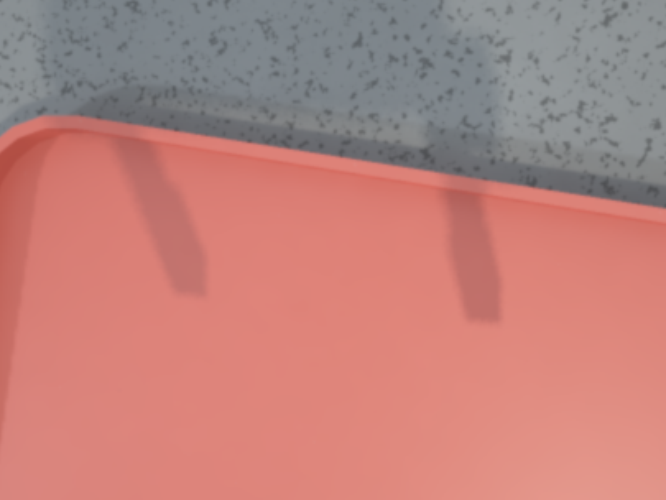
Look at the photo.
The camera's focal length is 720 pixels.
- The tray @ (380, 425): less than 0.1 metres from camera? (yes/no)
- No
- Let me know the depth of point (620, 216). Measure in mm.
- 206 millimetres
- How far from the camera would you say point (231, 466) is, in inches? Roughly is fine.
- 9 inches
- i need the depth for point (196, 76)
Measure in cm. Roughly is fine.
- 24 centimetres
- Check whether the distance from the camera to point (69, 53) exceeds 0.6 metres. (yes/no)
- No
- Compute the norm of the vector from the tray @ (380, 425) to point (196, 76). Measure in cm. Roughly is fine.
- 13 centimetres
